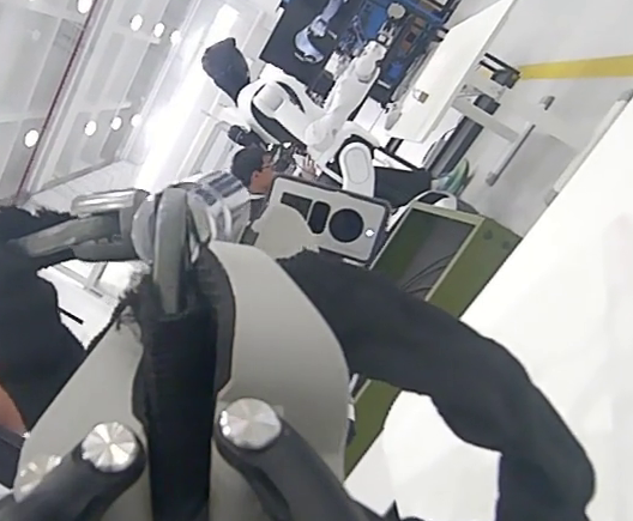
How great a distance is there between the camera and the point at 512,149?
9.633 feet

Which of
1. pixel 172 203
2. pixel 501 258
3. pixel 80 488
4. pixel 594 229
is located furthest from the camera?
pixel 501 258

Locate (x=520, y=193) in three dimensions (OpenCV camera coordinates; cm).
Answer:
(84.0, -27.2, 265.9)

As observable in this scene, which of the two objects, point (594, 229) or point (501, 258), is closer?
point (594, 229)

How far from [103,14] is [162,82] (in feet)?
2.850

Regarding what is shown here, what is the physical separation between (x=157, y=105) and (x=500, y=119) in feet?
12.009

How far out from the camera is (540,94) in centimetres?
315.7

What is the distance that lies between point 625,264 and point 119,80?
6.028 metres

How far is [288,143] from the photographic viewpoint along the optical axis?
2.470 meters

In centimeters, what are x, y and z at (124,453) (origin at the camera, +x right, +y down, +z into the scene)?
(-2.7, 2.8, 7.8)

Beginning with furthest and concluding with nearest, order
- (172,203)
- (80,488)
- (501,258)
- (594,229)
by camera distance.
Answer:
(501,258), (594,229), (172,203), (80,488)

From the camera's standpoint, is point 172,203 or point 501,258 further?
point 501,258

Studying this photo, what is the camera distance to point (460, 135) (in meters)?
3.536

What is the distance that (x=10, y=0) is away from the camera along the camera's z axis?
4399 mm

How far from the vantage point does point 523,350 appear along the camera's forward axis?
51.8cm

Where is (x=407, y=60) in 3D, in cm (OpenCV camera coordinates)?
(63.3, -141.8, 442.8)

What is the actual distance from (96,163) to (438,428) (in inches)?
231.27

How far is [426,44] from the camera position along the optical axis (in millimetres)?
4546

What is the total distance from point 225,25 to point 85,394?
625.9 cm

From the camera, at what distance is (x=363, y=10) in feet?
14.666

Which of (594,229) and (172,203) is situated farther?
(594,229)

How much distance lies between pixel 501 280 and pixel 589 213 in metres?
0.103

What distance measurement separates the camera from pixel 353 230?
1.059ft
